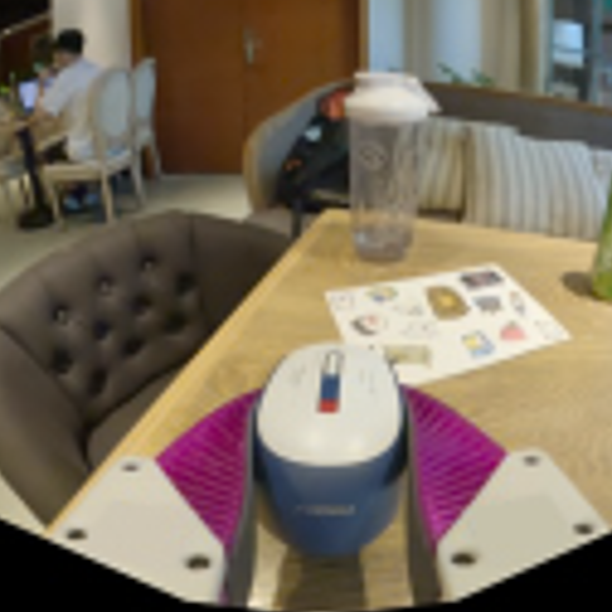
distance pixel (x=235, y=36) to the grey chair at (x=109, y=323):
2.83 m
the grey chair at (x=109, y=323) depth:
0.67 m
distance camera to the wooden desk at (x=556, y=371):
0.33 m
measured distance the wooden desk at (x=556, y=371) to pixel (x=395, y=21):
2.78 m
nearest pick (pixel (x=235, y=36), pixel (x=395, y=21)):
pixel (x=395, y=21)
